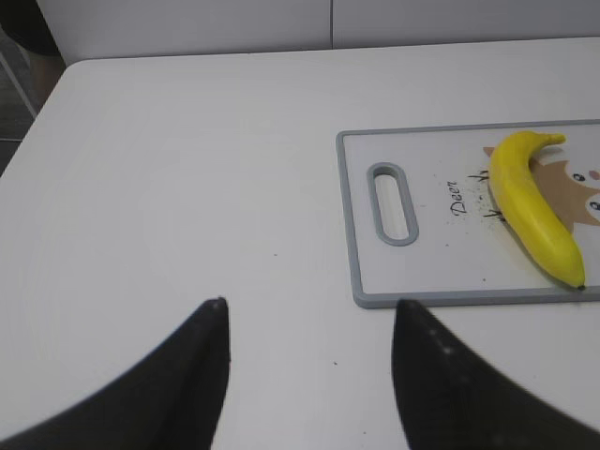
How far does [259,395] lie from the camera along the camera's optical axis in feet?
1.125

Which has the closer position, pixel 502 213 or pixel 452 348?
pixel 452 348

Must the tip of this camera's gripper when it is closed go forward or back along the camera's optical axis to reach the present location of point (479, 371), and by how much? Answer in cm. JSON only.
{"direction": "back", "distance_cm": 3.6}

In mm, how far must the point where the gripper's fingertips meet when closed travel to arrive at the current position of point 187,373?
42

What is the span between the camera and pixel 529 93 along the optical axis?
58.5cm

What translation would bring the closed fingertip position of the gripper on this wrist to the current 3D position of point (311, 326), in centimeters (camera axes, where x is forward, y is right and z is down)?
(25.8, 0.5, 6.2)

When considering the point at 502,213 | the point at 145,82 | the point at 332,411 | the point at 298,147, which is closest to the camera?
the point at 332,411

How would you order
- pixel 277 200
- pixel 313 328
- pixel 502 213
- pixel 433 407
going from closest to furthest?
pixel 433 407 < pixel 313 328 < pixel 502 213 < pixel 277 200

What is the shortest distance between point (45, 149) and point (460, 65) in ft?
1.774

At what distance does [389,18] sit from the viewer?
669 millimetres

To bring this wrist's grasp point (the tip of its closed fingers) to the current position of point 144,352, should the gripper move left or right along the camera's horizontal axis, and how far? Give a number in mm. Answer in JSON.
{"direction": "left", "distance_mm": 128}

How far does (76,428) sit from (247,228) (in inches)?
15.25

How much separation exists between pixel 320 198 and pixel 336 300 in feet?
0.400

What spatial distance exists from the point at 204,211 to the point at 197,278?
0.082 m

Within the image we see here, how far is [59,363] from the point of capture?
0.365 meters

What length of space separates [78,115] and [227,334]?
0.560 metres

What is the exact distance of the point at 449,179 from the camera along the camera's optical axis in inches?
18.98

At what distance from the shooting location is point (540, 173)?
0.482 meters

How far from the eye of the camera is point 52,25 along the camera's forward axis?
660 mm

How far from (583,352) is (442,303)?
10.8cm

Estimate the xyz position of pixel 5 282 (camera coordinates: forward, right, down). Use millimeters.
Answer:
(418, -268, 64)

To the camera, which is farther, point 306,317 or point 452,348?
point 306,317

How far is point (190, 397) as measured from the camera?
0.285 feet

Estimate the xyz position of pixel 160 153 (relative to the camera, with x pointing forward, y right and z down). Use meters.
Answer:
(0.533, -0.164, -0.067)

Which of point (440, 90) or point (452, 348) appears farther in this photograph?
point (440, 90)

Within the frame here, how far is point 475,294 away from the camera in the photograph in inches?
15.28

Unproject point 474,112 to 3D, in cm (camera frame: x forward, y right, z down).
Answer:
(56.2, 20.8, -11.9)
